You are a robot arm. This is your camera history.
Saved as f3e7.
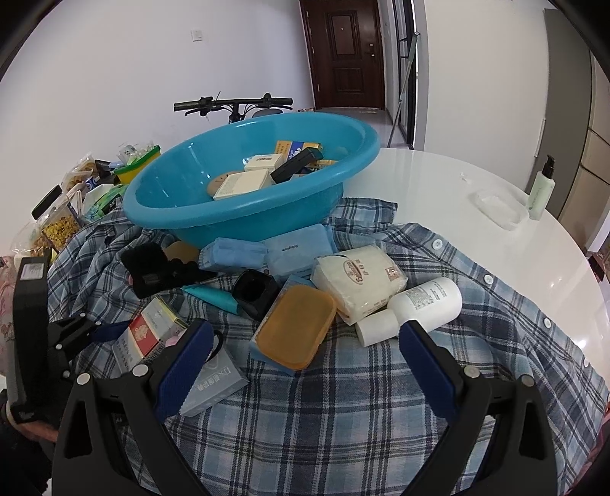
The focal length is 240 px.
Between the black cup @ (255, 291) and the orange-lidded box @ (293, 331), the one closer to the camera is the orange-lidded box.
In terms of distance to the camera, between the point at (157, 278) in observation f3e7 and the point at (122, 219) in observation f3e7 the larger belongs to the point at (122, 219) in observation f3e7.
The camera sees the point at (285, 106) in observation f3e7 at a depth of 32.6 inches.
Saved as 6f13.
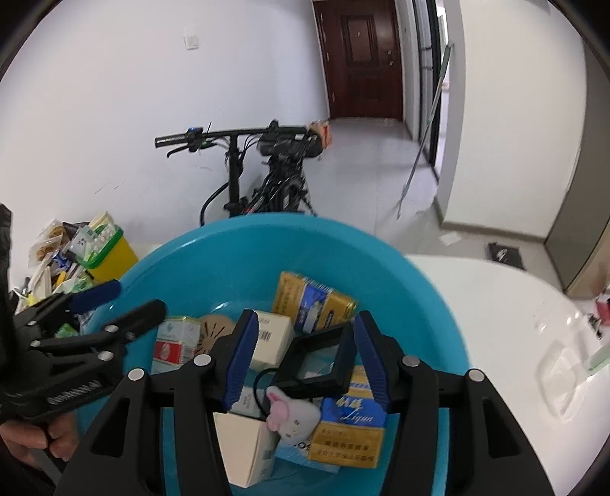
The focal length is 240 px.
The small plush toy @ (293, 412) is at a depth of 5.6 inches.
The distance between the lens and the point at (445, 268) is 11.1 inches.
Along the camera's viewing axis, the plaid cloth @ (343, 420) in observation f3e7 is 5.4 inches out.
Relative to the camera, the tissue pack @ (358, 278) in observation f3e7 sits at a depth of 7.1 inches.
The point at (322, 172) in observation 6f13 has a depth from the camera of 82.7 inches.
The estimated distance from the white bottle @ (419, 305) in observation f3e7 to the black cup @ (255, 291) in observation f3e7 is 5.3 inches.
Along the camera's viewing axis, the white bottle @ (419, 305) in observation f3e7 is 6.2 inches out.
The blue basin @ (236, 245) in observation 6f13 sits 10.3 inches from the camera.
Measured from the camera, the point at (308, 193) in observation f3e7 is 6.7 inches away.
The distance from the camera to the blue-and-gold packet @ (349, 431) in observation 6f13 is 5.4 inches.
